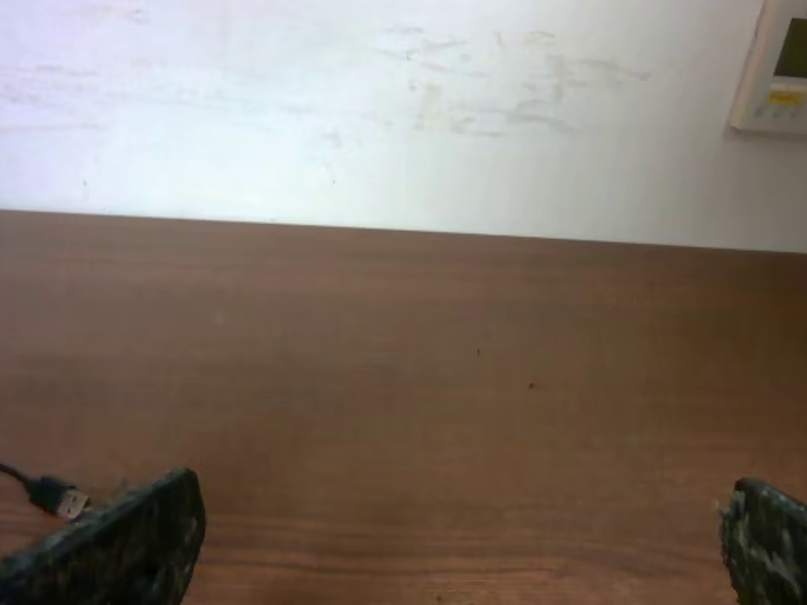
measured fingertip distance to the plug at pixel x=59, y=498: 0.288 meters
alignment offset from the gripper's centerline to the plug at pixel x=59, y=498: left: 0.212 meters, then down: 0.137 meters
